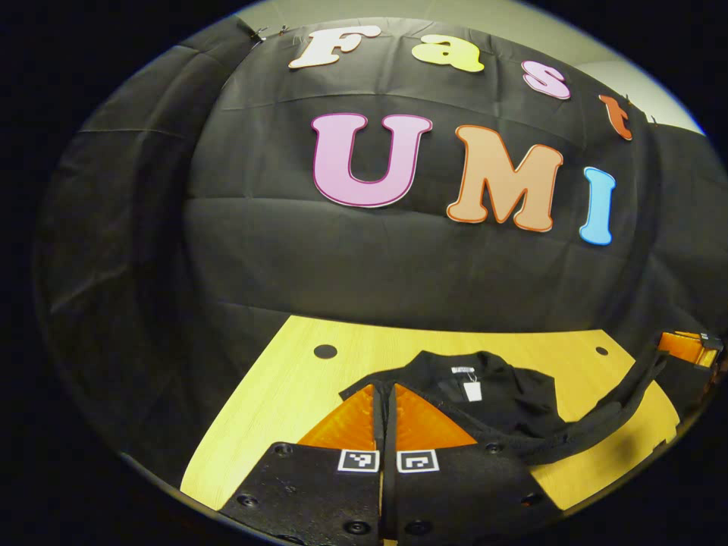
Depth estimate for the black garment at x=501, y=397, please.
About 347 millimeters.
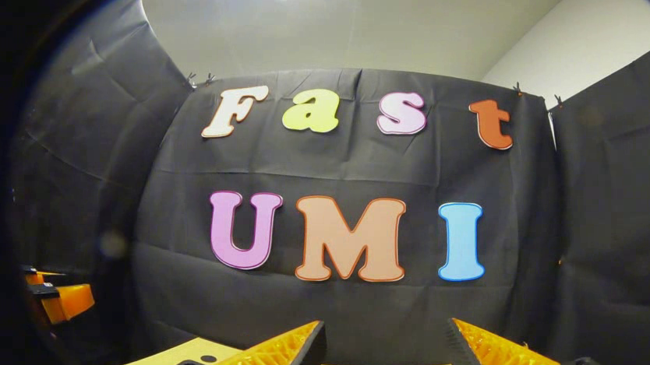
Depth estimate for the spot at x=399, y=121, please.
About 1002 millimeters.
